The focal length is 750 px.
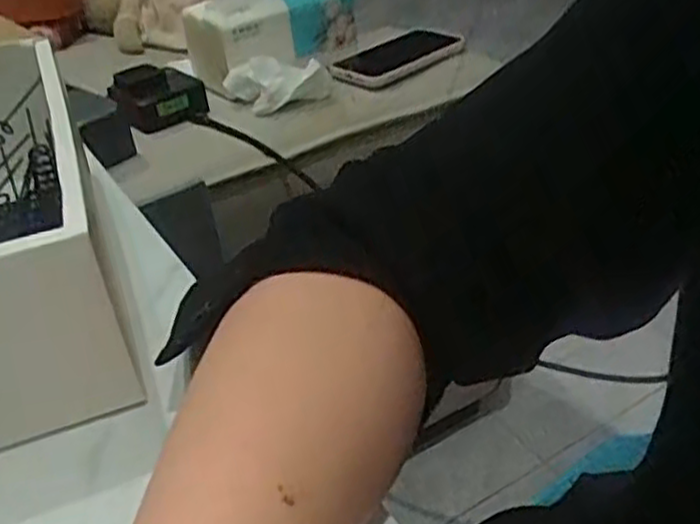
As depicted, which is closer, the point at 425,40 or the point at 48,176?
the point at 48,176

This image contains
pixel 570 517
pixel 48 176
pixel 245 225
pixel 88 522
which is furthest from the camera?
pixel 245 225

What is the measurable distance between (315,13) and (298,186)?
166mm

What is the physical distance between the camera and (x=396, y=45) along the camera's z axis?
759mm

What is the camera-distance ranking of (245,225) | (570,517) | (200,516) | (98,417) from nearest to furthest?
(200,516), (98,417), (570,517), (245,225)

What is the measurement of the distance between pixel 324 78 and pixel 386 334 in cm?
45.8

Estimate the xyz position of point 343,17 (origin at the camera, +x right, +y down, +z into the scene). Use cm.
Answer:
(-0.6, -23.5, 72.1)

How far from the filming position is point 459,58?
75.4cm

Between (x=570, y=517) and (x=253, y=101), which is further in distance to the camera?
(x=253, y=101)

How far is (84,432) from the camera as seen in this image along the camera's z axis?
0.991 feet

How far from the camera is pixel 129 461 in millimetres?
291

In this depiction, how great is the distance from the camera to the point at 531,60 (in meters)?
0.298

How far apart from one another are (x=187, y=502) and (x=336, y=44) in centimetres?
58.5

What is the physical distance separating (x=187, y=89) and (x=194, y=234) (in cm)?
14.8

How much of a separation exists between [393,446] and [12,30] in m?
0.933

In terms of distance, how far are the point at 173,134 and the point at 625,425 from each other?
72.1 centimetres

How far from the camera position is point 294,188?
2.194 ft

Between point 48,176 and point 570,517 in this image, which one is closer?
point 48,176

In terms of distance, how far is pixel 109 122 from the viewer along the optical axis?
1.998 ft

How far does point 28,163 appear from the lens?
1.302 feet

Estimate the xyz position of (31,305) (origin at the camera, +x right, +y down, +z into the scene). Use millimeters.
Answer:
(-110, 15, 260)

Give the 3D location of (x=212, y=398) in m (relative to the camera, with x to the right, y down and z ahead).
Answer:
(-0.044, 0.044, 0.240)

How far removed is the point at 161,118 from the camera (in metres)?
0.644
